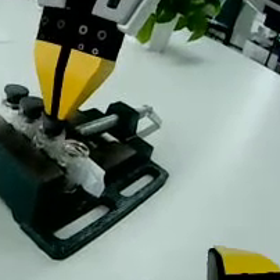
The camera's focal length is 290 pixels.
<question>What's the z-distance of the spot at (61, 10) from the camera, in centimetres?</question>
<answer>approx. 16.5 centimetres</answer>
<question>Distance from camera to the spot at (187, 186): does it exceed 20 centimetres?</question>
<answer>yes</answer>
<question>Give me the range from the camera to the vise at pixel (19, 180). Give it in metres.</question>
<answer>approx. 0.172 metres</answer>
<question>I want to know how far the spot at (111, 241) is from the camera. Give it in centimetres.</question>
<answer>approx. 20.0 centimetres</answer>
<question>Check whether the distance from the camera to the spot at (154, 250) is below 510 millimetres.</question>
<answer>yes</answer>
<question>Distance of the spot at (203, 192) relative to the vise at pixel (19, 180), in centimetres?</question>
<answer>approx. 19.6 centimetres</answer>
